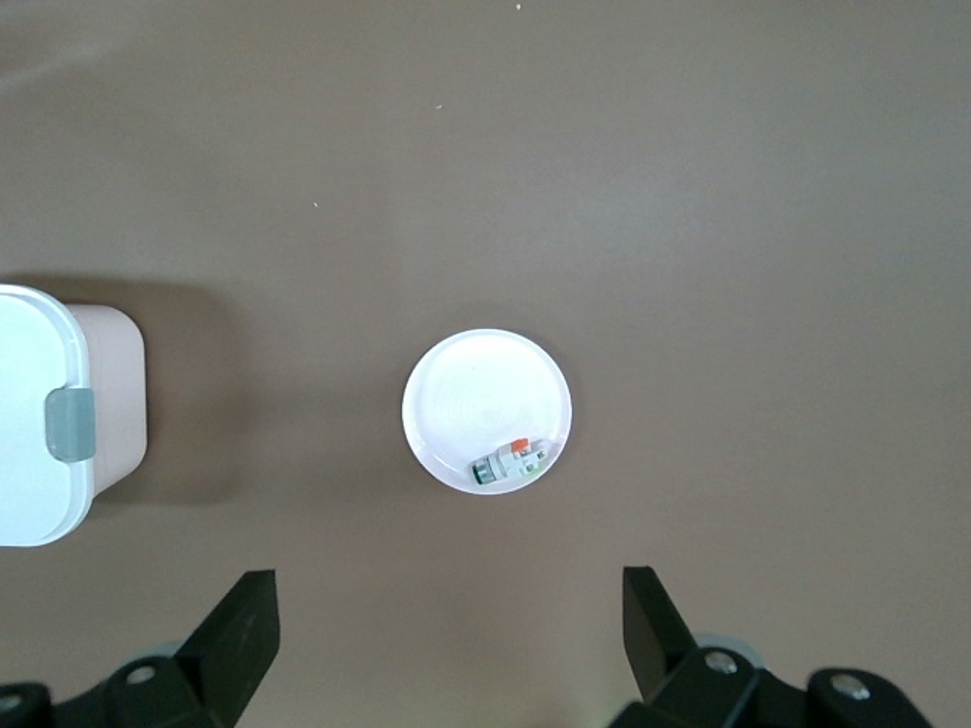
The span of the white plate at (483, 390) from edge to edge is 184 mm.
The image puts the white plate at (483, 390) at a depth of 652 mm.
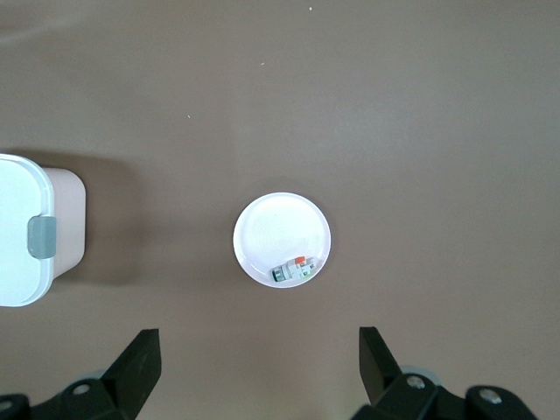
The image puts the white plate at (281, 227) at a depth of 652 mm.
